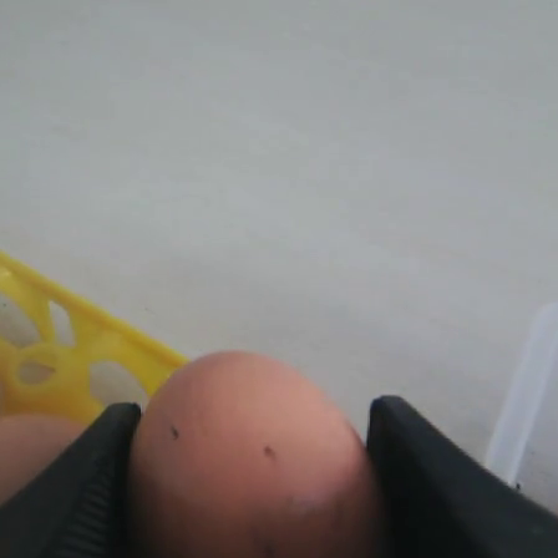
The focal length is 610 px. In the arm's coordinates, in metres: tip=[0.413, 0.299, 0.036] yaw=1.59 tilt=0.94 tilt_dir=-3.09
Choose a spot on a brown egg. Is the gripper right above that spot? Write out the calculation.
Brown egg: pixel (253, 488)
Where the gripper would land: (255, 446)
Gap right in the picture ≈ 0.000 m
Gap up in the picture ≈ -0.016 m
Picture right, in the arm's axes = (cos(yaw), sin(yaw)) = (cos(1.59), sin(1.59)) = (-0.019, 1.000)
Picture up, in the arm's axes = (-sin(yaw), cos(yaw)) = (-1.000, -0.019)
Move = gap right * picture right + gap up * picture up = 0.000 * (-0.019, 1.000) + (-0.016) * (-1.000, -0.019) = (0.016, 0.000) m
New position = tip + move = (0.413, 0.299) + (0.016, 0.000) = (0.429, 0.299) m
Distance to move = sqrt(0.016^2 + 0.000^2) = 0.016 m
Lined up (within 0.02 m)? 0.016 < 0.02, so yes
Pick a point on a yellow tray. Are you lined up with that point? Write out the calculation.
Yellow tray: pixel (6, 312)
Where the gripper would land: (255, 446)
Gap right in the picture ≈ -0.085 m
Gap up in the picture ≈ 0.066 m
Picture right, in the arm's axes = (cos(yaw), sin(yaw)) = (cos(1.59), sin(1.59)) = (-0.019, 1.000)
Picture up, in the arm's axes = (-sin(yaw), cos(yaw)) = (-1.000, -0.019)
Move = gap right * picture right + gap up * picture up = -0.085 * (-0.019, 1.000) + 0.066 * (-1.000, -0.019) = (-0.064, -0.086) m
New position = tip + move = (0.413, 0.299) + (-0.064, -0.086) = (0.349, 0.213) m
Distance to move = sqrt((-0.064)^2 + (-0.086)^2) = 0.107 m
Lined up (within 0.02 m)? 0.107 >= 0.02, so no
